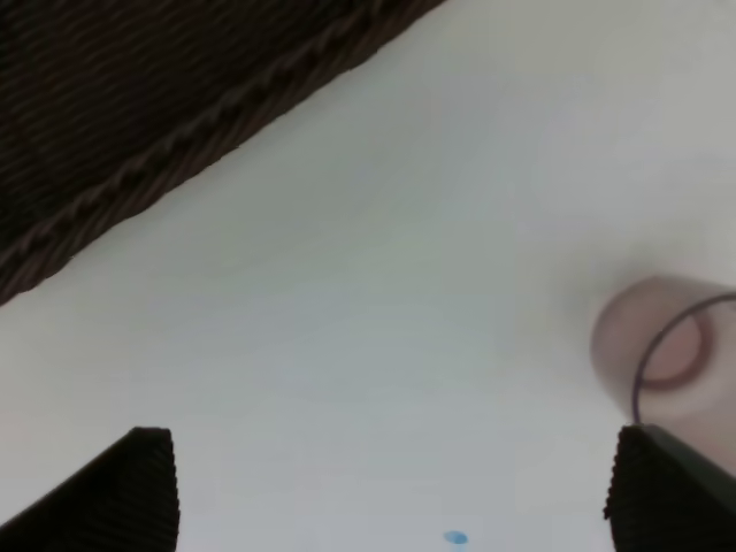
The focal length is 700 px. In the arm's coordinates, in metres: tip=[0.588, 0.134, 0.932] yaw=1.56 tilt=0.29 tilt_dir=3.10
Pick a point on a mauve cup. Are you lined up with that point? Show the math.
Mauve cup: pixel (661, 362)
Where the gripper would land: (378, 294)
Gap right in the image ≈ 0.126 m
Gap up in the image ≈ -0.031 m
Image right, in the arm's axes = (cos(yaw), sin(yaw)) = (cos(1.56), sin(1.56)) = (0.011, 1.000)
Image up, in the arm's axes = (-sin(yaw), cos(yaw)) = (-1.000, 0.011)
Move = gap right × image right + gap up × image up = 0.126 × (0.011, 1.000) + (-0.031) × (-1.000, 0.011) = (0.032, 0.126) m
New position = tip + move = (0.588, 0.134) + (0.032, 0.126) = (0.620, 0.260) m
Length of the move = √(0.032² + 0.126²) = 0.130 m
Lined up (within 0.02 m)? 0.130 ≥ 0.02, so no
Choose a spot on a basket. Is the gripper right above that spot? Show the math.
Basket: pixel (139, 115)
Where the gripper would land: (378, 294)
Gap right in the image ≈ -0.108 m
Gap up in the image ≈ 0.083 m
Image right, in the arm's axes = (cos(yaw), sin(yaw)) = (cos(1.56), sin(1.56)) = (0.011, 1.000)
Image up, in the arm's axes = (-sin(yaw), cos(yaw)) = (-1.000, 0.011)
Move = gap right × image right + gap up × image up = -0.108 × (0.011, 1.000) + 0.083 × (-1.000, 0.011) = (-0.084, -0.107) m
New position = tip + move = (0.588, 0.134) + (-0.084, -0.107) = (0.504, 0.027) m
Length of the move = √((-0.084)² + (-0.107)²) = 0.136 m
Lined up (within 0.02 m)? 0.136 ≥ 0.02, so no
